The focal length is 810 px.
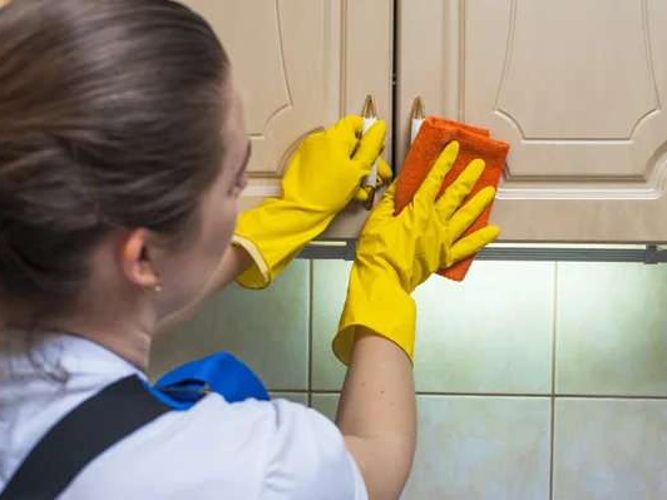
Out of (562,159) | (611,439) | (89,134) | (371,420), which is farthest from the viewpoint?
(611,439)

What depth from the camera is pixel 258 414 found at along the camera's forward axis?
588 millimetres

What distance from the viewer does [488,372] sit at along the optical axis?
4.26ft

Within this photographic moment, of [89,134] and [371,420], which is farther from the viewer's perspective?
[371,420]

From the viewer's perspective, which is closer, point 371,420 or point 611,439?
point 371,420

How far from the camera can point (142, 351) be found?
59 cm

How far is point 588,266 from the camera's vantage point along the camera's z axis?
128 cm

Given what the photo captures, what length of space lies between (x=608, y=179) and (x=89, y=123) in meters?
0.66

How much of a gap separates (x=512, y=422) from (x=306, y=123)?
62 centimetres

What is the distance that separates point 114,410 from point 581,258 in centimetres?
73

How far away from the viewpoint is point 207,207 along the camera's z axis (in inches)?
22.4

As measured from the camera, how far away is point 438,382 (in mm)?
1302

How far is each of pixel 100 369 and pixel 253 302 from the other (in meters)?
0.78

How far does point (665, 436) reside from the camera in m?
1.29

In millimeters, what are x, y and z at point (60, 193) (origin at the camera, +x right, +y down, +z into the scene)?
(-166, -34, 495)

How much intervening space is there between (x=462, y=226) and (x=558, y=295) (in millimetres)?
402

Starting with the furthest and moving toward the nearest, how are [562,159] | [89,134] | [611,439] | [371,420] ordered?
1. [611,439]
2. [562,159]
3. [371,420]
4. [89,134]

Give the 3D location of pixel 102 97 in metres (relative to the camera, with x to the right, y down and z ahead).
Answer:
(-0.14, -0.09, 0.50)

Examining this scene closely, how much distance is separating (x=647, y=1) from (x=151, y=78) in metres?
0.67

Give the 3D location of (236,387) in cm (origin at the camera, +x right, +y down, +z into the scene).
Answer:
(-8, 12, 69)

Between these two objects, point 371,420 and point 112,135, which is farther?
point 371,420

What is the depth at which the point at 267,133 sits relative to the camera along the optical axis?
978 millimetres

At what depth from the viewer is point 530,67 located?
3.11ft
